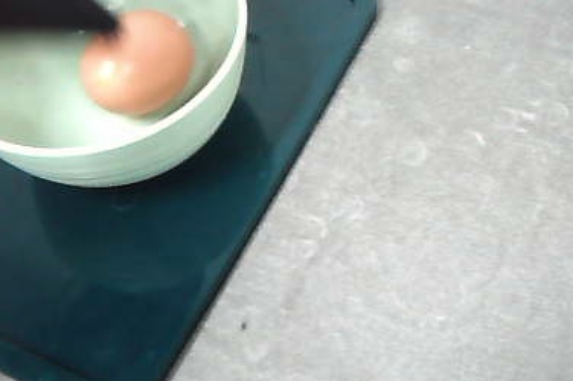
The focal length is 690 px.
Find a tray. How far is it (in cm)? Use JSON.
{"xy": [69, 288], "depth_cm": 30.0}
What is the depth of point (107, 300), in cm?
29.6
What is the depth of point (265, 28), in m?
0.36
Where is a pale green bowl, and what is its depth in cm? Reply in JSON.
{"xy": [8, 87], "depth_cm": 31.2}
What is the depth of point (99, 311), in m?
0.29
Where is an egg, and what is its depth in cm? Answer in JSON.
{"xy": [137, 67], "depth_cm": 30.0}
